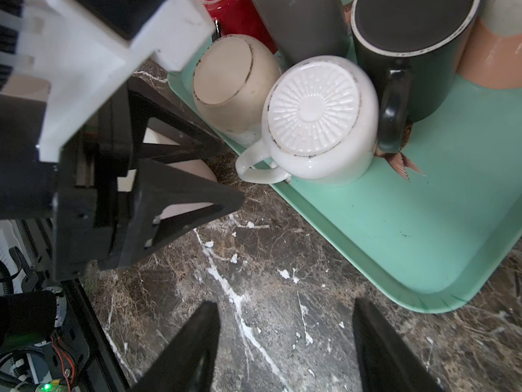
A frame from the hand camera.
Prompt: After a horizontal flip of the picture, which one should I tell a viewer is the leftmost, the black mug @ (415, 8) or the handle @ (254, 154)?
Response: the black mug

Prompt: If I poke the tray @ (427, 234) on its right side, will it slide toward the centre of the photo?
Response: yes

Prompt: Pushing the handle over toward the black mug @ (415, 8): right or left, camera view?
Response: right

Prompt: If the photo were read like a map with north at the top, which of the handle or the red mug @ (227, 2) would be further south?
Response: the handle

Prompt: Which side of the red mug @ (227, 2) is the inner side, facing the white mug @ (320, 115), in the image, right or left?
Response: right

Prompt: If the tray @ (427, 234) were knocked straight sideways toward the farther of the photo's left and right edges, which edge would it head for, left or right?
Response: left

